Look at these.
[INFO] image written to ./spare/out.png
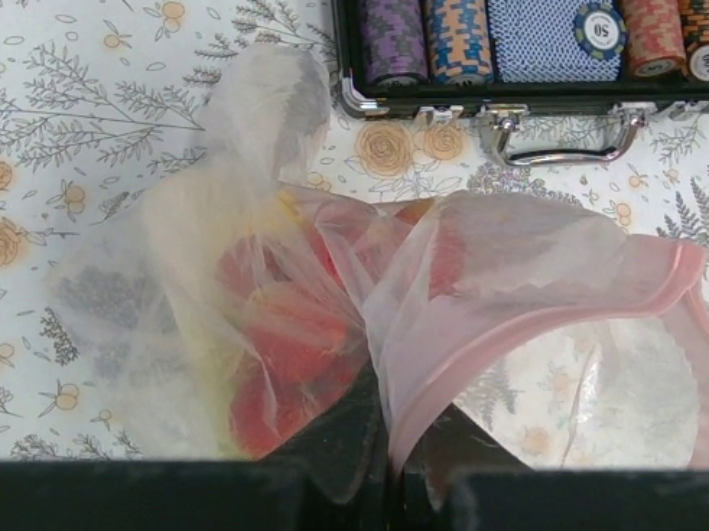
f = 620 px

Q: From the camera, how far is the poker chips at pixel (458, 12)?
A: 38.2 centimeters
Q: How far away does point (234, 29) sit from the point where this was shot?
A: 40.7 centimeters
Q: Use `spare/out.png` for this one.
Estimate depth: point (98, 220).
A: 38.2 centimeters
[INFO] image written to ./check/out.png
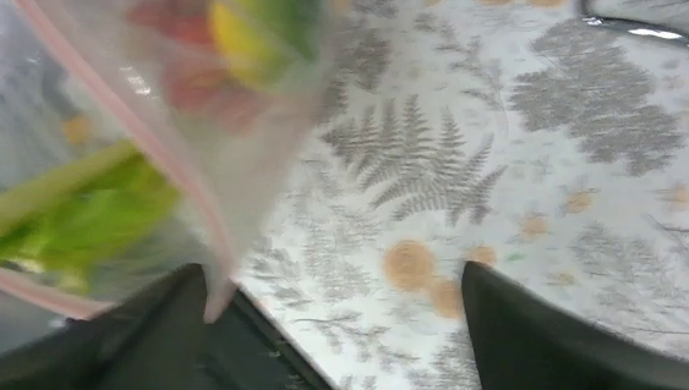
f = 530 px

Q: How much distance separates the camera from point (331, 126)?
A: 46.5 centimeters
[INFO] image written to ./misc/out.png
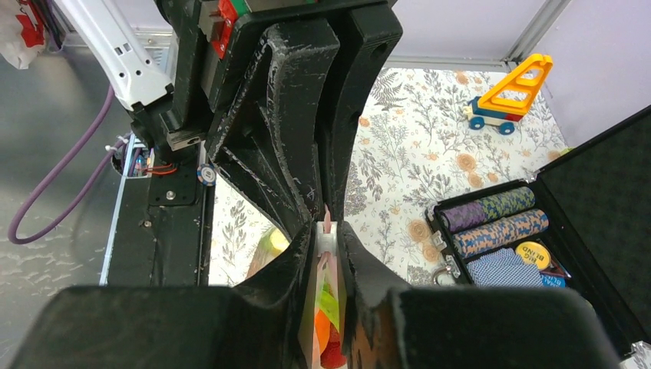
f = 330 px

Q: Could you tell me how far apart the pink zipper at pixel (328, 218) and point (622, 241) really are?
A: 56.5 centimeters
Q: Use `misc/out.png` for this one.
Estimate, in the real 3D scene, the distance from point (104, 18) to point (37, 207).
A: 31.4 centimeters
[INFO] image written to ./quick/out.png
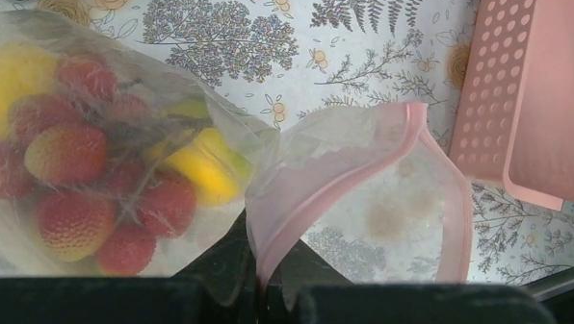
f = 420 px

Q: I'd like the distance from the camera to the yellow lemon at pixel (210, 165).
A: 23.9 centimeters
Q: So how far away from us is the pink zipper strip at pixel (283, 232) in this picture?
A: 10.4 centimeters
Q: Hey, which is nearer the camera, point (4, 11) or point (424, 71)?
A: Point (4, 11)
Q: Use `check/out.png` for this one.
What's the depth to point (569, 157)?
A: 38.3 centimeters
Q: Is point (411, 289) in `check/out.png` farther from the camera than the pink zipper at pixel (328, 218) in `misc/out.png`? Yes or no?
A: Yes
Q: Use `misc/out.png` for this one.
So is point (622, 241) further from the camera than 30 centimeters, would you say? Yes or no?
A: Yes
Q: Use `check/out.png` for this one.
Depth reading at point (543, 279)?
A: 37.5 centimeters
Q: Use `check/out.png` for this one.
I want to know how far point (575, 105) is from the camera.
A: 38.7 centimeters
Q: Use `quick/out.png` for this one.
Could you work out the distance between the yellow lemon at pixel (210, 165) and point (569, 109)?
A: 40.9 centimeters
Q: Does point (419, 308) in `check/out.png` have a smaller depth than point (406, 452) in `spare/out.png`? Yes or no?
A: No
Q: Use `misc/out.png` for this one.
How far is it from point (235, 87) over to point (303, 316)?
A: 7.8 centimeters
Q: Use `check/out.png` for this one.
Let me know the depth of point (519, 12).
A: 41.6 centimeters
